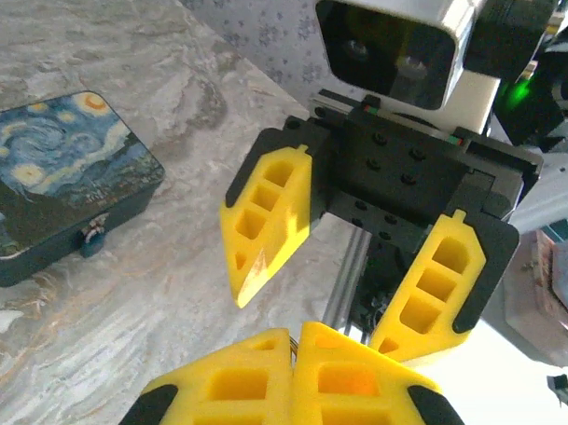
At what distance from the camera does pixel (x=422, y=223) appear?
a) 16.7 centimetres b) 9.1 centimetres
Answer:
a
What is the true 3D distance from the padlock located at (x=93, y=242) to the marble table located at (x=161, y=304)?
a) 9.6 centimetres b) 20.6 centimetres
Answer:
a
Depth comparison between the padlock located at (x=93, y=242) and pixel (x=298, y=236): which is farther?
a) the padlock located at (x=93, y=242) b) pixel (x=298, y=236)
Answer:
a
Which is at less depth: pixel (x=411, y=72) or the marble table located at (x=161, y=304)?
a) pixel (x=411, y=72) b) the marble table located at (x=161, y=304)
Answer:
a
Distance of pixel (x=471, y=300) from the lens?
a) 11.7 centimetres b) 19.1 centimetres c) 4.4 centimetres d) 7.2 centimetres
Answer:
a
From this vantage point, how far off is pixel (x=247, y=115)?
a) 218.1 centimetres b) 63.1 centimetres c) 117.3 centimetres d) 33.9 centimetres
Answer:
b
